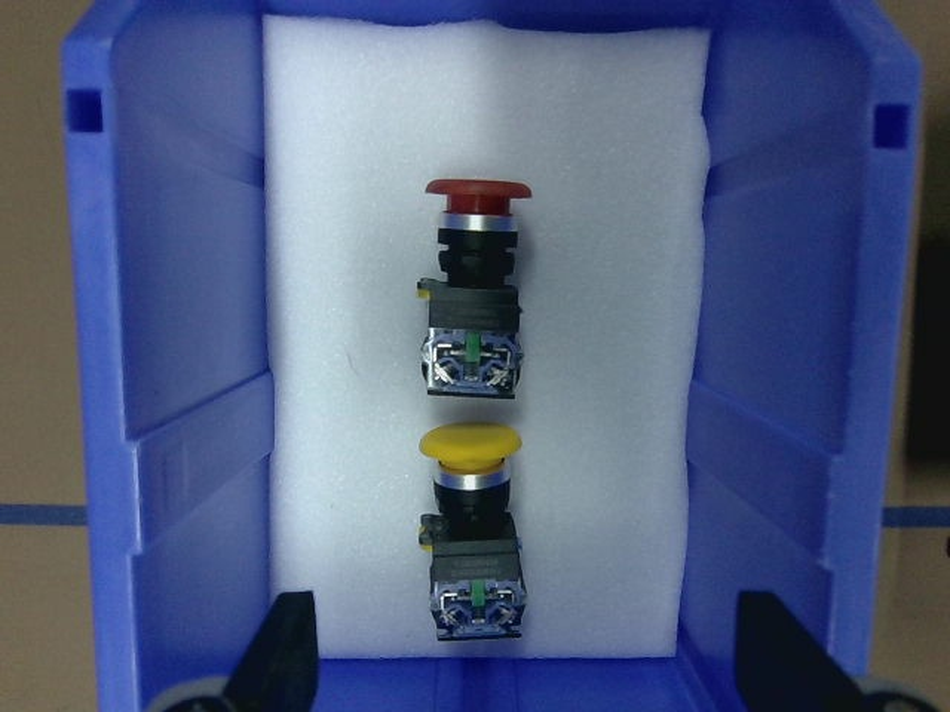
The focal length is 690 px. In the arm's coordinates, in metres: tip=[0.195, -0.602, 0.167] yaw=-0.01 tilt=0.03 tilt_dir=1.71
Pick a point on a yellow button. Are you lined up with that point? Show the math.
Yellow button: pixel (472, 448)
Going straight down, the gripper lands at: (515, 488)
Offset right in the image ≈ -0.016 m
Offset up in the image ≈ 0.018 m
Image right, in the arm's axes = (cos(yaw), sin(yaw)) = (cos(-0.01), sin(-0.01)) = (1.000, -0.010)
Image up, in the arm's axes = (-sin(yaw), cos(yaw)) = (0.010, 1.000)
Move = offset right × image right + offset up × image up = -0.016 × (1.000, -0.010) + 0.018 × (0.010, 1.000) = (-0.016, 0.018) m
Goal = tip + move = (0.195, -0.602) + (-0.016, 0.018) = (0.179, -0.584) m
Distance to move = √((-0.016)² + 0.018²) = 0.024 m
Lined up (within 0.02 m)? 0.024 ≥ 0.02, so no
